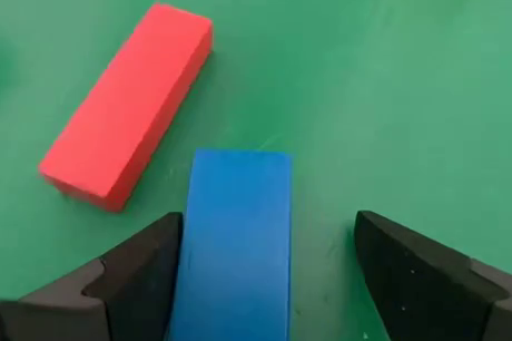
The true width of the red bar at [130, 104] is 25 mm.
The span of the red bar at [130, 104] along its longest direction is 70 mm.
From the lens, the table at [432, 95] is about 124 mm away.
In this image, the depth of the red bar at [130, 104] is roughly 107 mm.
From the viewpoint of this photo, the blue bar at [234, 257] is 88 mm away.
